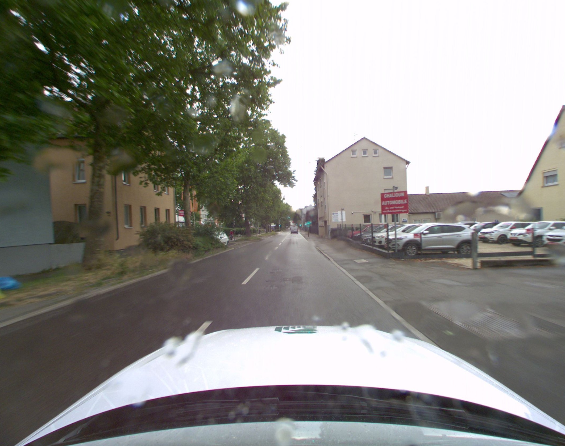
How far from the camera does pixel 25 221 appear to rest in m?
11.7

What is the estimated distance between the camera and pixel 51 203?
12929 mm

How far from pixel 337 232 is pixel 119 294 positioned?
21.5 metres

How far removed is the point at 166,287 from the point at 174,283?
1.90 feet

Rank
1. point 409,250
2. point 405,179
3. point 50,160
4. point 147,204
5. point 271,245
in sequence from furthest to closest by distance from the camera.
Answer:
point 405,179
point 271,245
point 147,204
point 409,250
point 50,160

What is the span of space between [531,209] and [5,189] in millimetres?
35761

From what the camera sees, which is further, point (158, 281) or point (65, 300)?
point (158, 281)

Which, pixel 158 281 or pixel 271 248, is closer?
pixel 158 281

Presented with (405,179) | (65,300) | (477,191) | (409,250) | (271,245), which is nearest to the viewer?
(65,300)

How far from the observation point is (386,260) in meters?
10.9

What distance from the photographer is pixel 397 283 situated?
264 inches

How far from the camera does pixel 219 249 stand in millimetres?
17911

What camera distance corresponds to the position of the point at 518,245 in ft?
53.5

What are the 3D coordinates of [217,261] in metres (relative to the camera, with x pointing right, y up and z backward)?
(-3.21, -1.91, -13.01)

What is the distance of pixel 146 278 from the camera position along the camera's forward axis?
334 inches

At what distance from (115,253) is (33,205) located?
6.52 metres

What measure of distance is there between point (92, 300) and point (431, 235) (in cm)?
1334

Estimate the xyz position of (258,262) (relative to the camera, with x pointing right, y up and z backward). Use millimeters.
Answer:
(-1132, -1862, -12316)

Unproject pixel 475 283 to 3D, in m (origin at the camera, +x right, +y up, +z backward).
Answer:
(4.77, -1.48, -6.15)

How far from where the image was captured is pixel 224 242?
19661mm

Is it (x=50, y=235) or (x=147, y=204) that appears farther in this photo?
(x=147, y=204)

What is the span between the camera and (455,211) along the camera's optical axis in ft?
110

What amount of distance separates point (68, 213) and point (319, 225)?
32.4 metres
